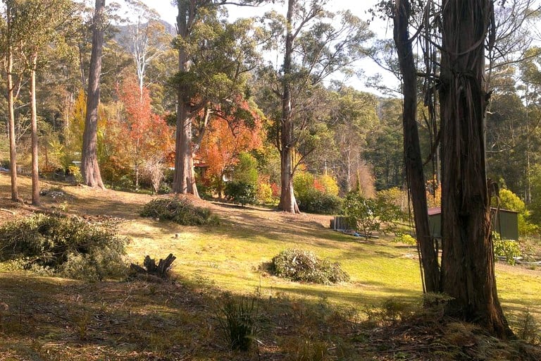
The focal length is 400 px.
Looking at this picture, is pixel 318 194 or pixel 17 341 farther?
pixel 318 194

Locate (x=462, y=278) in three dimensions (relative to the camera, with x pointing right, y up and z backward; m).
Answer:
(2.04, -1.04, -4.29)

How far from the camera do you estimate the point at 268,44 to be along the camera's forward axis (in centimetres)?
2019

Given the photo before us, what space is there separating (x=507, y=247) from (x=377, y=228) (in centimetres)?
495

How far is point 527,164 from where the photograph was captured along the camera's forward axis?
3472 centimetres

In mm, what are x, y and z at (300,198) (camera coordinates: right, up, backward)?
(2057, -1234, -27703)

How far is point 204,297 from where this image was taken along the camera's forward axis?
5797mm

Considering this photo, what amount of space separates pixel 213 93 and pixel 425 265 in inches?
547

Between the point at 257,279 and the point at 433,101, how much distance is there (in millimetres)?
5519

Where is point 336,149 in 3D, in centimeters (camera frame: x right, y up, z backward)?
(395, 188, -2417)

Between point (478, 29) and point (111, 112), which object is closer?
point (478, 29)

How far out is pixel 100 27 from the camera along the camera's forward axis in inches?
742

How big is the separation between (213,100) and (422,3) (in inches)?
535

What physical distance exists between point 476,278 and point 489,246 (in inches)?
14.6

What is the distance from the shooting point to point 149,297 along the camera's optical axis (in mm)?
5367

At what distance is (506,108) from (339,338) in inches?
1511

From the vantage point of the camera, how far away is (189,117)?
19734 mm

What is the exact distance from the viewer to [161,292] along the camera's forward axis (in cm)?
571

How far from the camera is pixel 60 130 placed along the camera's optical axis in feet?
128

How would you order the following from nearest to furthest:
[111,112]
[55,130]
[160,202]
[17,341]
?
[17,341] → [160,202] → [111,112] → [55,130]

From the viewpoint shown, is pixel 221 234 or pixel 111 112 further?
pixel 111 112

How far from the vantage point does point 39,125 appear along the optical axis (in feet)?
98.7

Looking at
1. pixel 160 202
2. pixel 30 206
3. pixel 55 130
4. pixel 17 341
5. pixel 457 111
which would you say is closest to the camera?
pixel 17 341
